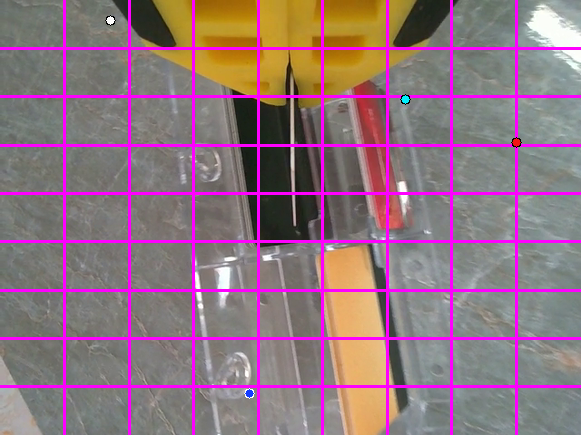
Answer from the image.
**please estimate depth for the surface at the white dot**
294 mm

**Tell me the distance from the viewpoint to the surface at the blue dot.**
236 mm

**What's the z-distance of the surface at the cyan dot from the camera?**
221 mm

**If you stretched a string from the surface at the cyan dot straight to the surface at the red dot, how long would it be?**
68 mm

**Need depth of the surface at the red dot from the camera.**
202 mm

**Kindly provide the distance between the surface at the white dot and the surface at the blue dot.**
315 mm

